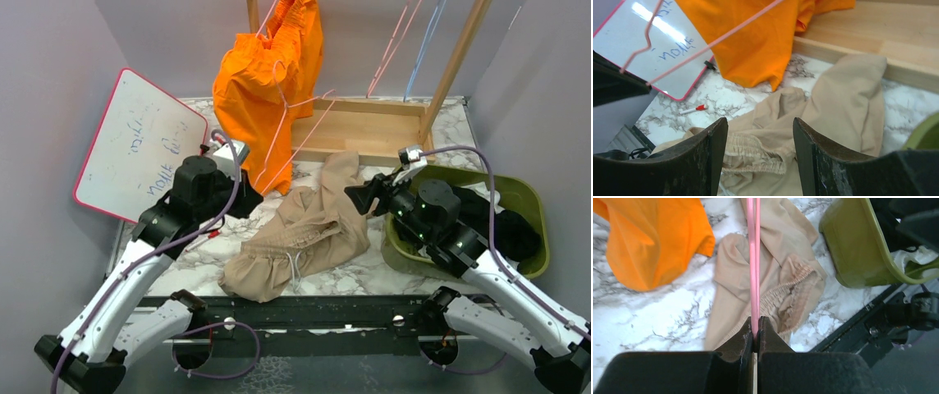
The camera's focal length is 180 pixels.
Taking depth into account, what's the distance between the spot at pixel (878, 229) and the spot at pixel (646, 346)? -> 48.4cm
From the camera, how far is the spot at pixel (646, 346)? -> 32.0cm
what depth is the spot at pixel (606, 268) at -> 31.9cm
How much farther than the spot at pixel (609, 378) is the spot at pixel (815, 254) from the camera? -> 44.9cm
